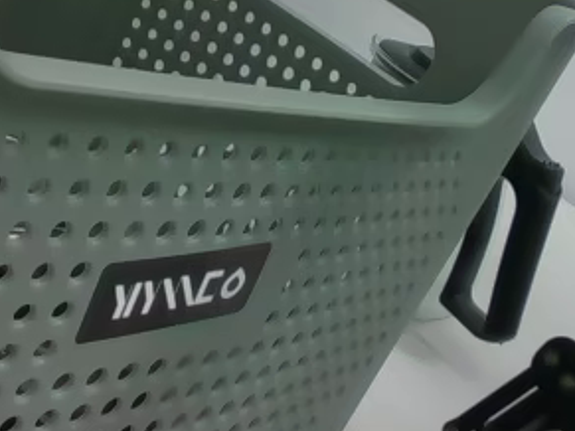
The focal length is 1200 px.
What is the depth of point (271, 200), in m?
0.297
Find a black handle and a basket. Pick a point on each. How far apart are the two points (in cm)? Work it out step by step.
Black handle: pixel (532, 174), depth ≈ 55.7 cm
Basket: pixel (24, 299), depth ≈ 25.2 cm
Gap across the image ≈ 16.9 cm
Depth gap = 55.7 − 25.2 = 30.5 cm
Total distance = √(gap across the image² + depth gap²) = √(16.9² + 30.5²) = 34.9 cm
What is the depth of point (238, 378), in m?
0.334
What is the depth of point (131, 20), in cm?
53.4
